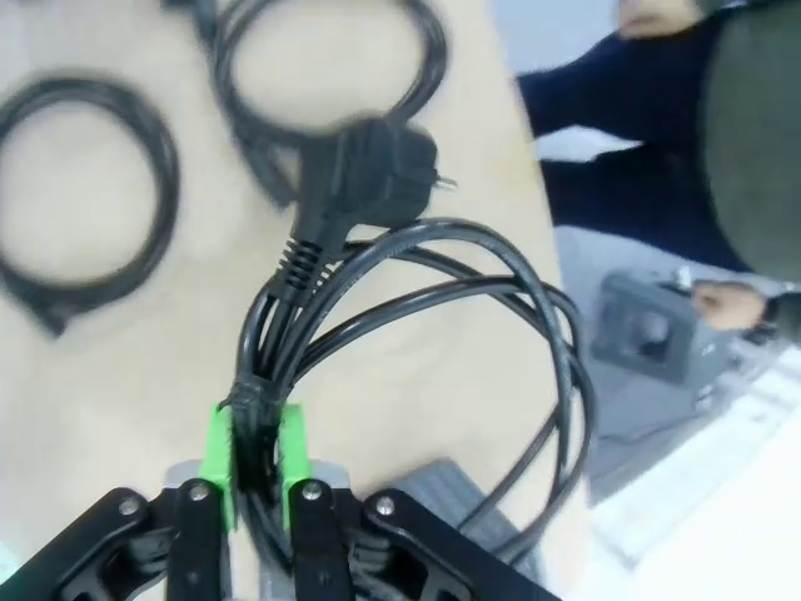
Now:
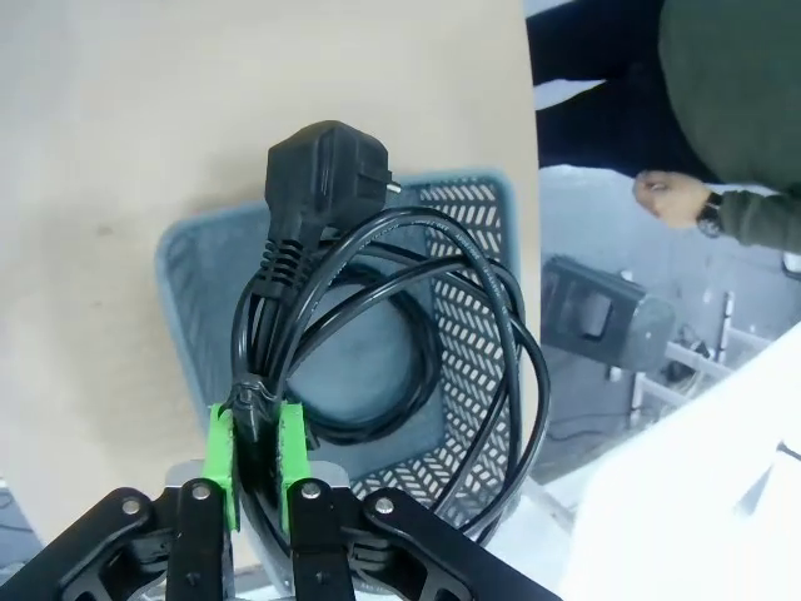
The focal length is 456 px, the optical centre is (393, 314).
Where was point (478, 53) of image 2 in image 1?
[528, 377]
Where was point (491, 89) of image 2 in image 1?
[547, 414]
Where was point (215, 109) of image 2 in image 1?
hidden
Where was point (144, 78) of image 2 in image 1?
hidden
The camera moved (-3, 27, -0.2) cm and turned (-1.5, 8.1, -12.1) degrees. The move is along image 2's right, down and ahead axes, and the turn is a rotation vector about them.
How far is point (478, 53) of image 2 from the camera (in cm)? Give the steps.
In image 1: (528, 377)
Lens distortion: too large to triangulate
Estimated depth ≈ 33.4 cm
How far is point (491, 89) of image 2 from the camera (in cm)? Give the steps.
In image 1: (547, 414)
Lens distortion: too large to triangulate
Estimated depth ≈ 34.0 cm
